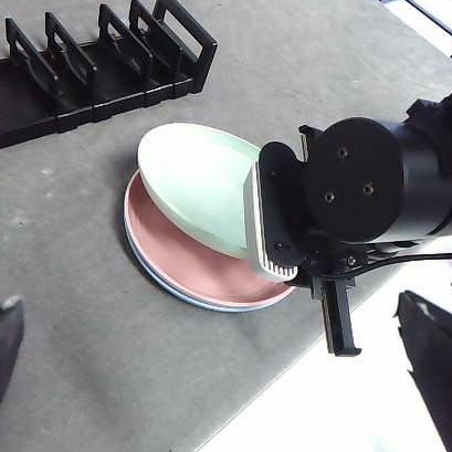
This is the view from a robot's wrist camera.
**Question:** How far ahead along the tool axis is the green plate at (195, 166) from the TCP (cm)? Leave out the unit.
**Answer:** 38.2

**Question:** How far is the pink plate at (211, 276) from the end effector fingertips (cm)? Leave out the unit.
**Answer:** 37.8

**Question:** Side offset from my fingertips to the green plate at (195, 166) (cm)? Leave out the unit. Positive means right.
**Answer:** -1.8

